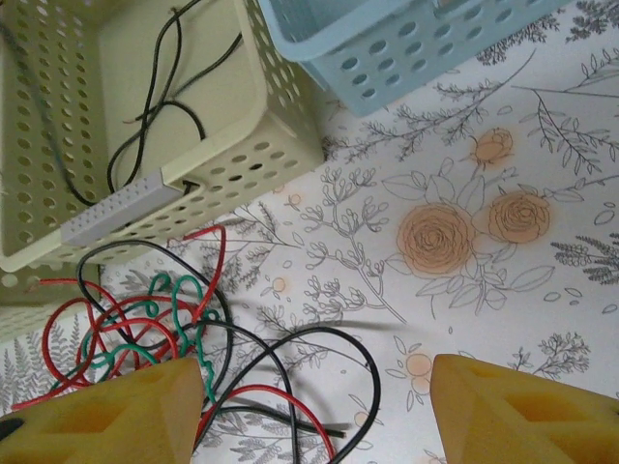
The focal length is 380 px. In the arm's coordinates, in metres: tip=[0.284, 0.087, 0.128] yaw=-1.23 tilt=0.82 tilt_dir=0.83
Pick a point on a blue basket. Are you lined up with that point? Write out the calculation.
Blue basket: at (372, 50)
Going straight down, the gripper lands at: (417, 352)
Gap right in the picture ≈ 0.005 m (as if seen from straight overhead; perspective puts the point's pixel left of the landing spot)
Gap up in the picture ≈ 0.137 m
Picture right, in the arm's axes = (cos(yaw), sin(yaw)) = (cos(-1.23), sin(-1.23)) = (0.334, -0.942)
Picture up, in the arm's axes = (-sin(yaw), cos(yaw)) = (0.942, 0.334)
Move = gap right · picture right + gap up · picture up = 0.005 · (0.334, -0.942) + 0.137 · (0.942, 0.334) = (0.131, 0.041) m
Target = tip + move = (0.284, 0.087) + (0.131, 0.041) = (0.415, 0.128) m
Distance to move = √(0.131² + 0.041²) = 0.137 m
Lined up (within 0.02 m)? 0.137 ≥ 0.02, so no
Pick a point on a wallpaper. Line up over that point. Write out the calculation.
Wallpaper: at (455, 226)
Going straight down, the gripper lands at: (417, 352)
Gap right in the picture ≈ 0.026 m
Gap up in the picture ≈ 0.063 m
Picture right, in the arm's axes = (cos(yaw), sin(yaw)) = (cos(-1.23), sin(-1.23)) = (0.334, -0.942)
Picture up, in the arm's axes = (-sin(yaw), cos(yaw)) = (0.942, 0.334)
Move = gap right · picture right + gap up · picture up = 0.026 · (0.334, -0.942) + 0.063 · (0.942, 0.334) = (0.068, -0.003) m
Target = tip + move = (0.284, 0.087) + (0.068, -0.003) = (0.352, 0.084) m
Distance to move = √(0.068² + (-0.003)²) = 0.068 m
Lined up before moving (within 0.02 m)? 0.068 ≥ 0.02, so no
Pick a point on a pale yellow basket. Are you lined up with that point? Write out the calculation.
Pale yellow basket: at (87, 48)
Going straight down, the gripper lands at: (417, 352)
Gap right in the picture ≈ -0.282 m
Gap up in the picture ≈ 0.281 m
Picture right, in the arm's axes = (cos(yaw), sin(yaw)) = (cos(-1.23), sin(-1.23)) = (0.334, -0.942)
Picture up, in the arm's axes = (-sin(yaw), cos(yaw)) = (0.942, 0.334)
Move = gap right · picture right + gap up · picture up = -0.282 · (0.334, -0.942) + 0.281 · (0.942, 0.334) = (0.171, 0.359) m
Target = tip + move = (0.284, 0.087) + (0.171, 0.359) = (0.455, 0.446) m
Distance to move = √(0.171² + 0.359²) = 0.398 m
Lined up (within 0.02 m)? 0.398 ≥ 0.02, so no
